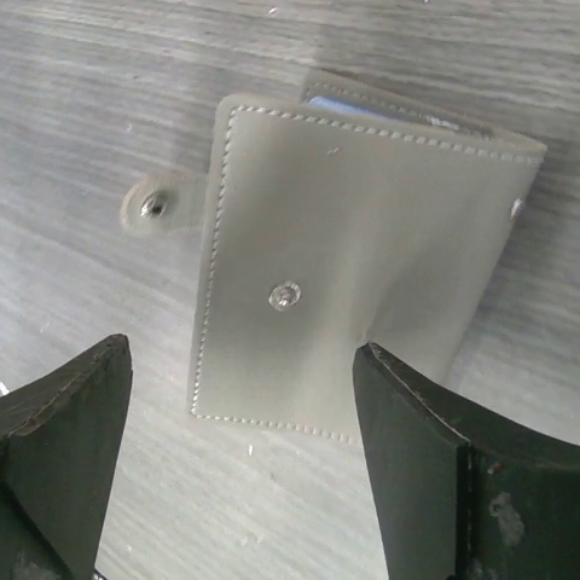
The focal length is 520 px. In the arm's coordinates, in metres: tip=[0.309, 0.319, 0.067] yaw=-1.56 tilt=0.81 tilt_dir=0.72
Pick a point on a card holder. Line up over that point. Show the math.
Card holder: pixel (353, 204)
Where the gripper would land: (250, 345)
Offset right in the image ≈ 0.025 m
Offset up in the image ≈ 0.042 m
Image right, in the arm's axes = (cos(yaw), sin(yaw)) = (cos(-1.56), sin(-1.56)) = (0.011, -1.000)
Image up, in the arm's axes = (-sin(yaw), cos(yaw)) = (1.000, 0.011)
Move = offset right * image right + offset up * image up = 0.025 * (0.011, -1.000) + 0.042 * (1.000, 0.011) = (0.042, -0.025) m
Goal = tip + move = (0.309, 0.319) + (0.042, -0.025) = (0.351, 0.294) m
Length of the move = sqrt(0.042^2 + (-0.025)^2) = 0.049 m
Lined up before the move (within 0.02 m)? 0.049 >= 0.02, so no
